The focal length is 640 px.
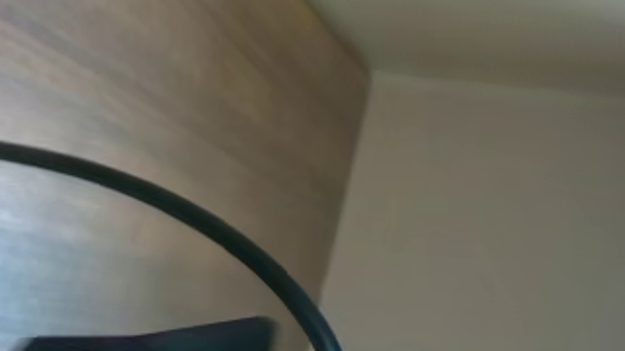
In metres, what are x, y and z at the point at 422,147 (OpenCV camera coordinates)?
(0.186, -0.047, 1.055)

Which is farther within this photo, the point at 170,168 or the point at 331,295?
the point at 331,295

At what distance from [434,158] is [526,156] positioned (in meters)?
0.148

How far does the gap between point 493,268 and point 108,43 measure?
0.651 m

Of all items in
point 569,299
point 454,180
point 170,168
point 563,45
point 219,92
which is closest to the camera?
point 170,168

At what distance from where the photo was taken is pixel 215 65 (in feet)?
2.386

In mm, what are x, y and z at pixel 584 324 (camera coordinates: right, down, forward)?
(396, 217, 889)

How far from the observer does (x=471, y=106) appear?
1.034 m

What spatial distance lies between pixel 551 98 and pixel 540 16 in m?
0.230

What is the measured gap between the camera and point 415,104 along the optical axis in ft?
3.536

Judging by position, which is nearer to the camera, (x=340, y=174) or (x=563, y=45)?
(x=563, y=45)

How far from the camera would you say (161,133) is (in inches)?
26.19

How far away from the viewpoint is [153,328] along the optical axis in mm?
695

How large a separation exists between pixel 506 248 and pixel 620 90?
29.4cm

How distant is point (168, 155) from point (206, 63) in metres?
0.112

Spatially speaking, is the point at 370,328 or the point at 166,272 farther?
the point at 370,328

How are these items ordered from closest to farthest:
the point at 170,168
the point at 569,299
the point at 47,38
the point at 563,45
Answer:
the point at 47,38 < the point at 170,168 < the point at 563,45 < the point at 569,299

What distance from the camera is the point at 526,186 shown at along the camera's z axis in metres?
0.968

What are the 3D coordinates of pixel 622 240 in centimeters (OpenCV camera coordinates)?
(45.2, 9.5, 89.3)

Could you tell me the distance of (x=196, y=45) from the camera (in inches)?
27.25

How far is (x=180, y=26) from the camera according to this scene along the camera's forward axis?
0.667m

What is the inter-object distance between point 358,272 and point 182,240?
411 mm

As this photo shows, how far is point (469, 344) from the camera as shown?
37.41 inches
